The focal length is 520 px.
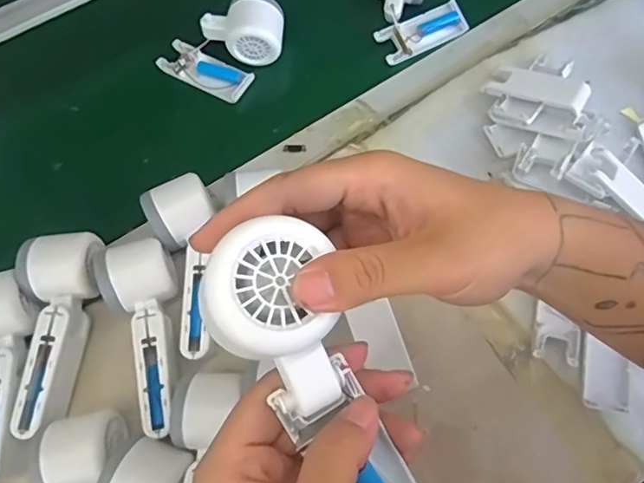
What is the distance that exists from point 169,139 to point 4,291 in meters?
0.208

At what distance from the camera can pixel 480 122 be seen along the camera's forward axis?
1.707ft

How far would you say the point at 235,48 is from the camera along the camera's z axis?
1.860ft

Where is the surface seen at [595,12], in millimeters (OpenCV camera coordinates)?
(315, -263, 557)

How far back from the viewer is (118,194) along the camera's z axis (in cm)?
54.5

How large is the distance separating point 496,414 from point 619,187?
0.231 meters

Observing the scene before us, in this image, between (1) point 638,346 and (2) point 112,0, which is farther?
(2) point 112,0

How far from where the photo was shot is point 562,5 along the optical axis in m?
0.571

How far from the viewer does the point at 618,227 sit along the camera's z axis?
0.804 ft

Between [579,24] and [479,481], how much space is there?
0.492m

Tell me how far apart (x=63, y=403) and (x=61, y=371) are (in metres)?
0.029

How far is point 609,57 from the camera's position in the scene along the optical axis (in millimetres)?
538

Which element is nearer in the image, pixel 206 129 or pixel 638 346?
pixel 638 346

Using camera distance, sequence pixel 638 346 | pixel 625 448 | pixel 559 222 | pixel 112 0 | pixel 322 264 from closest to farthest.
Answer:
pixel 322 264
pixel 559 222
pixel 638 346
pixel 625 448
pixel 112 0

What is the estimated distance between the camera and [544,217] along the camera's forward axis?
0.234 metres

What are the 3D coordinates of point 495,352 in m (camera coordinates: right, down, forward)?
(0.157, 0.099, 0.449)

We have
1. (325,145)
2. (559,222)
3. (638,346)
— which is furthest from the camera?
(325,145)

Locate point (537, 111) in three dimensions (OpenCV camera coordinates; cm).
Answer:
(21.6, -13.0, 49.2)

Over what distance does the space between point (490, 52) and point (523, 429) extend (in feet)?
1.306

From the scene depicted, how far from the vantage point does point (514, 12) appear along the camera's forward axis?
0.583 meters

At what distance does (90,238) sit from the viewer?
482 millimetres

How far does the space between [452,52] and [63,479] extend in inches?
21.66

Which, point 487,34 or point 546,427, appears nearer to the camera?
point 546,427
